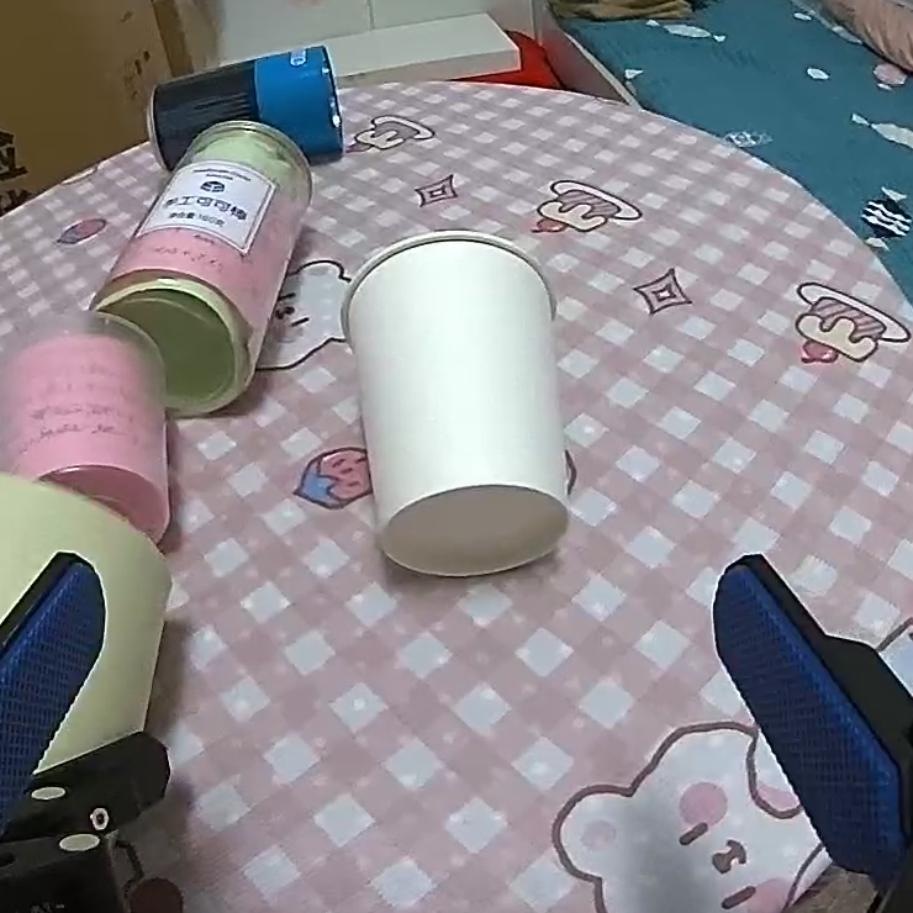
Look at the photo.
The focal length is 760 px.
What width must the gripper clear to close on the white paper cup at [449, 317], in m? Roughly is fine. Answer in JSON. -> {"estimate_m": 0.06}
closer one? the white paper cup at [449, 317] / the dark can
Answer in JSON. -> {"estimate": "white paper cup"}
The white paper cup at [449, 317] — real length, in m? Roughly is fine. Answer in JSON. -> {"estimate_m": 0.11}
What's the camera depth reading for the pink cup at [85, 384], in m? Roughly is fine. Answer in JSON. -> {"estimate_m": 0.24}
